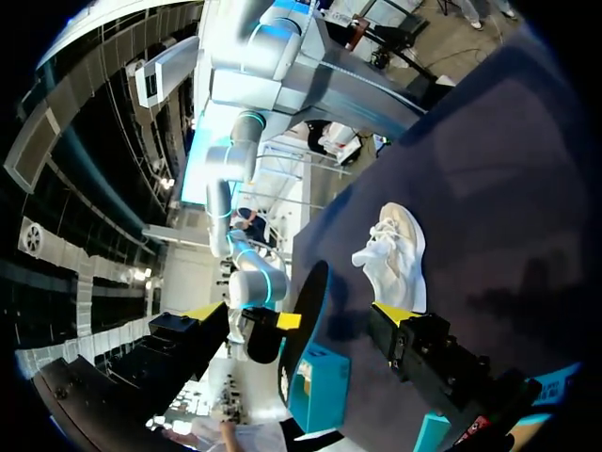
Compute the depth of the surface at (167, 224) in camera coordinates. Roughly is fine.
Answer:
601 cm.
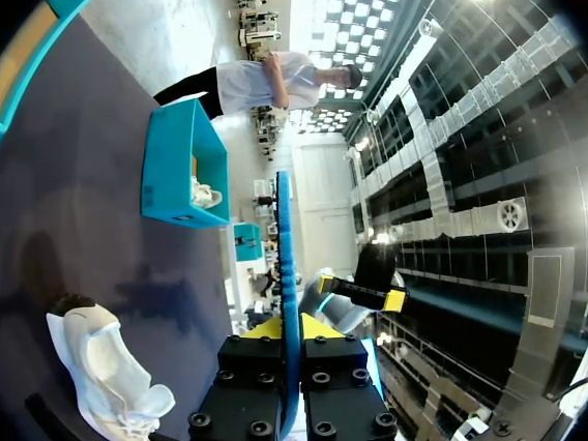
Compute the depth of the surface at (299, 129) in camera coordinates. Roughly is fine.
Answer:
759 cm.
